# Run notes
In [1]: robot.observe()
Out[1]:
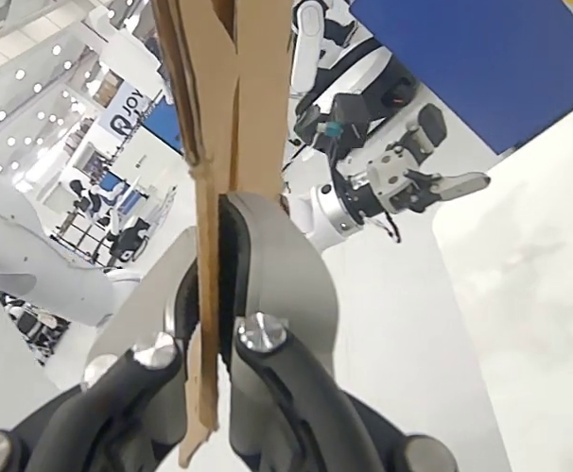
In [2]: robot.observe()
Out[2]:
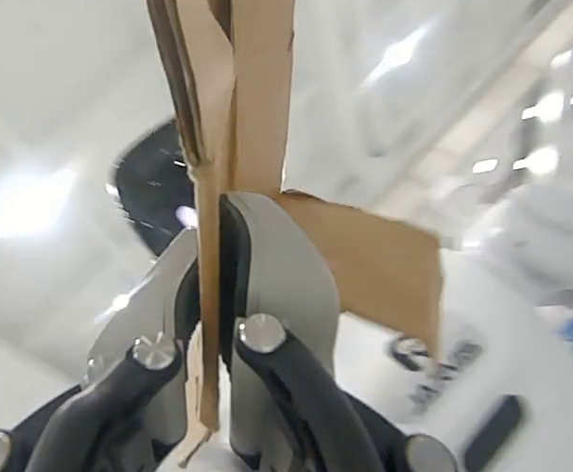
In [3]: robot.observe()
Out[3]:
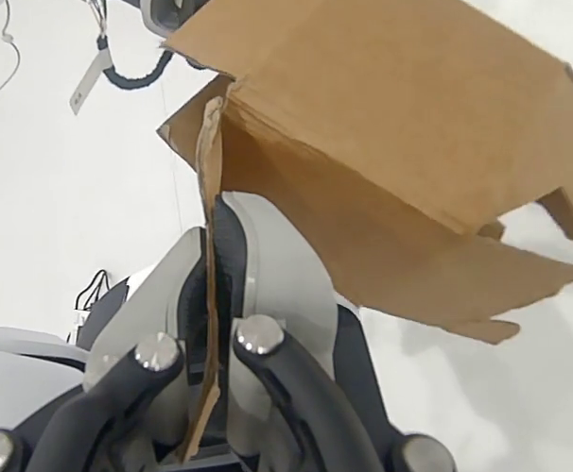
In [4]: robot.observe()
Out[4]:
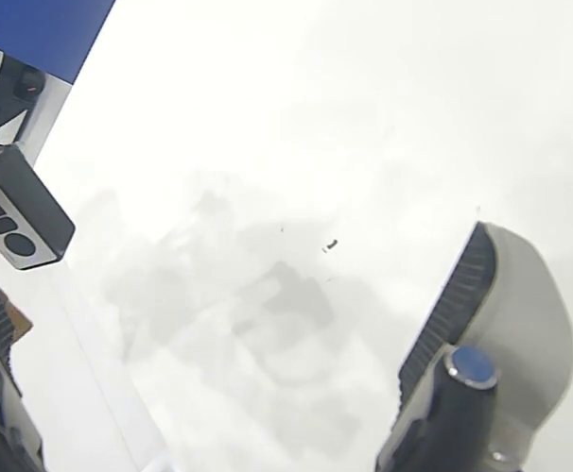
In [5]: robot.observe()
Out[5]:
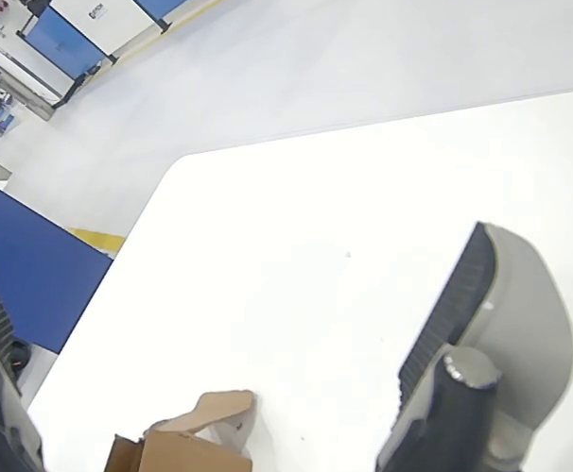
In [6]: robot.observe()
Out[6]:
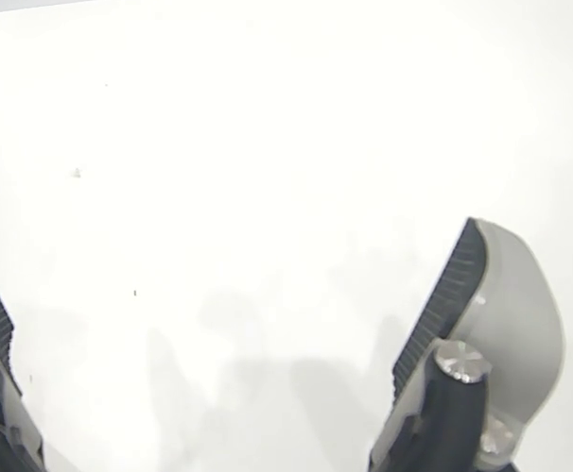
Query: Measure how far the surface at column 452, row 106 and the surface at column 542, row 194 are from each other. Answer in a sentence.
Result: That's roughly 70 millimetres.
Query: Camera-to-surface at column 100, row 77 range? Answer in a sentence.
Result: That's 342 millimetres.
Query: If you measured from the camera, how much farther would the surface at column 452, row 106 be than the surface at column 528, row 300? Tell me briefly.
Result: Roughly 201 millimetres.
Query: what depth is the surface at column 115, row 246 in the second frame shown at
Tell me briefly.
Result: Looks like 5236 millimetres.
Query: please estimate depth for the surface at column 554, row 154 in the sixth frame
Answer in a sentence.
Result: That's 270 millimetres.
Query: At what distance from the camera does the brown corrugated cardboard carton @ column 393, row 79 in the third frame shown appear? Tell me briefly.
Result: About 136 millimetres from the camera.
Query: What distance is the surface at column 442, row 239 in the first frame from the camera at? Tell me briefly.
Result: Roughly 738 millimetres from the viewpoint.
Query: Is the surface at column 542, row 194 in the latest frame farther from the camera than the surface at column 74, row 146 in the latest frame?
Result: No.
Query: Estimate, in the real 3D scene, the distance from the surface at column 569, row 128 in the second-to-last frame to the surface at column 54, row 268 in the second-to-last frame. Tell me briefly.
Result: Around 1608 millimetres, point to point.
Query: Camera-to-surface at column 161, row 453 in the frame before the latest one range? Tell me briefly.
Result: Maybe 358 millimetres.
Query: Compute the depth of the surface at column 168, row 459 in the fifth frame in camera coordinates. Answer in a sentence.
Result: The surface at column 168, row 459 in the fifth frame sits about 360 millimetres away.
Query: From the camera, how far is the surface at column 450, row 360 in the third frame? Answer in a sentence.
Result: I'd say 313 millimetres.
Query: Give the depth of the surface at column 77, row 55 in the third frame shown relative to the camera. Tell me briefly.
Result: Depth: 1957 millimetres.
